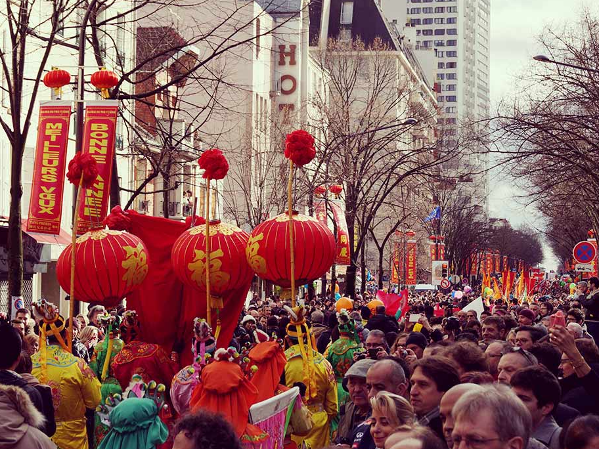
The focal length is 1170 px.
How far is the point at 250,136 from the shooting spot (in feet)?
166

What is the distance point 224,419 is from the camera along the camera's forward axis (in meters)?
5.20

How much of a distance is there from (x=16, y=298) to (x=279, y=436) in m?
8.99

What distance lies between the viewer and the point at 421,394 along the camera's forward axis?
6.47m

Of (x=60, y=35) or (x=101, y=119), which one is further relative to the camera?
(x=60, y=35)

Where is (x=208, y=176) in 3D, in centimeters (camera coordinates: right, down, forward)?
(-84, -44, 1074)

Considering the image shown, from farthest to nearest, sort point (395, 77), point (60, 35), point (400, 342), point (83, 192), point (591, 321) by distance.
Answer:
1. point (395, 77)
2. point (60, 35)
3. point (591, 321)
4. point (83, 192)
5. point (400, 342)

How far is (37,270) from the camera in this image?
111ft

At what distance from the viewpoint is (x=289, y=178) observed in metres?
10.00

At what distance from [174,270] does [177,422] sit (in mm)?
6584

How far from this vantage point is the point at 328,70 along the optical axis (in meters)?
46.5

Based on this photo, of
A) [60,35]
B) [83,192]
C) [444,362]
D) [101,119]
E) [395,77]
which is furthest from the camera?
[395,77]

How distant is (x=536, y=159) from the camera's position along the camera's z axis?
38.6m

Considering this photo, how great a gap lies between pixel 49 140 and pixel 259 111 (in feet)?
141

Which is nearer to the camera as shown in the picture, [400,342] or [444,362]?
[444,362]

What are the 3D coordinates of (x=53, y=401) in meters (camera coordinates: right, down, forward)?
(-1.77, 1.27, 8.39)

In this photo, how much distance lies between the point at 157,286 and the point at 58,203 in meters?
5.96

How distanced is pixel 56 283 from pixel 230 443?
3198cm

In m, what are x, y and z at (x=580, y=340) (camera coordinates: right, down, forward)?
(2.19, 0.91, 9.17)

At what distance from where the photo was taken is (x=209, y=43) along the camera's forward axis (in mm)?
21114

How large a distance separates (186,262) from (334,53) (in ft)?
126

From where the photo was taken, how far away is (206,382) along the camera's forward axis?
745cm
